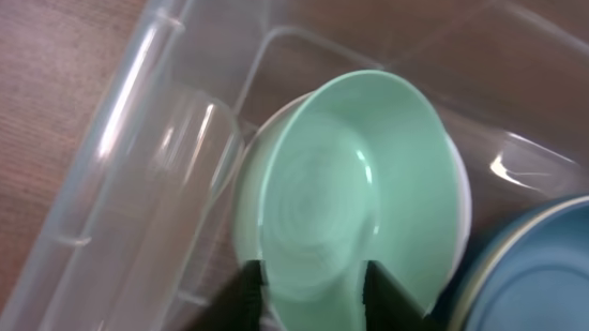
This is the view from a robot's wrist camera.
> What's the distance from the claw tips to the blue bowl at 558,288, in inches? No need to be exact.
8 in
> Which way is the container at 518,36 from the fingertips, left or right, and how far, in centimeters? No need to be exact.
Right 15 cm
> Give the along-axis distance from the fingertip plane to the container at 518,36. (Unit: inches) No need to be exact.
8 in
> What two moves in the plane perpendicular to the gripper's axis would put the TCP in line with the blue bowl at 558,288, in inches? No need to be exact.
Right 6 in / down 4 in
